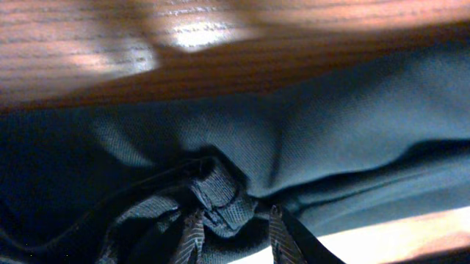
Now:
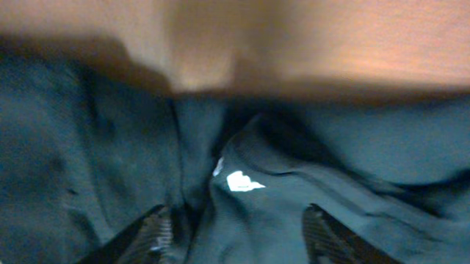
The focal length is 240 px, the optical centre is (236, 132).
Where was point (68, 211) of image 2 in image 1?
out of view
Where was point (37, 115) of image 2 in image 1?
out of view
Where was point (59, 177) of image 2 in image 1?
out of view
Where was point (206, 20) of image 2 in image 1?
out of view
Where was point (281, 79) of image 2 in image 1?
[85, 81]
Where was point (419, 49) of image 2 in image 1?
out of view
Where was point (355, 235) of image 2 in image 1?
on the gripper
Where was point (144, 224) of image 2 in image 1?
on the gripper
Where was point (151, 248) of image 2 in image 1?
on the gripper
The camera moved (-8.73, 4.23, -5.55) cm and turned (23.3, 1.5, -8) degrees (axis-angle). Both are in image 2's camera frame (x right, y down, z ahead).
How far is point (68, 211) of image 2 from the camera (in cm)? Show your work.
Match in image 1: out of view, so can't triangulate
Estimated depth ≈ 16.0 cm
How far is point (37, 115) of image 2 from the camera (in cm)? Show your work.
Match in image 1: out of view, so can't triangulate
Estimated depth ≈ 13.9 cm
